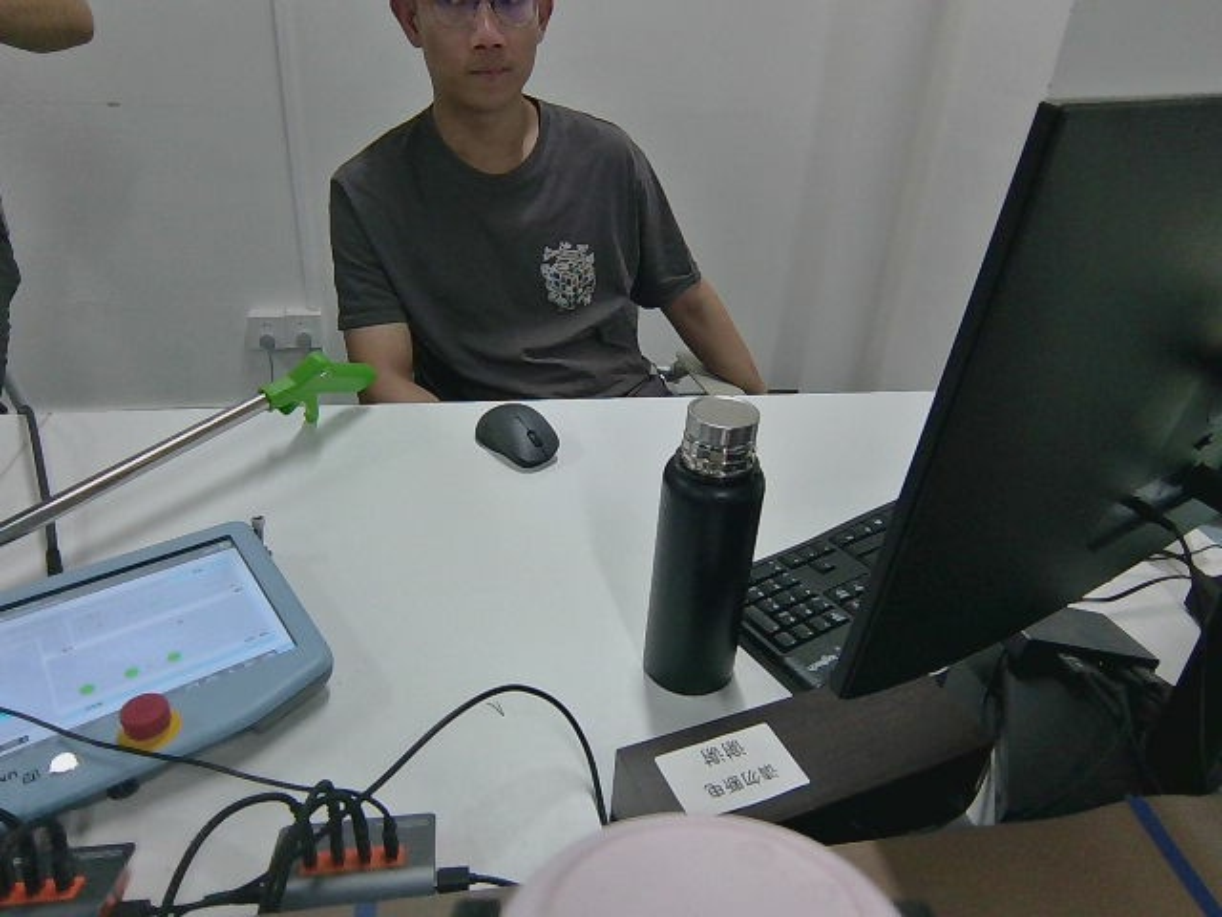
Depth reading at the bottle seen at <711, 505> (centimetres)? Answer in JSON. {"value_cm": 57.8}
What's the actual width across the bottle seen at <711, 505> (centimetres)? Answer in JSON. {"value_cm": 6.7}
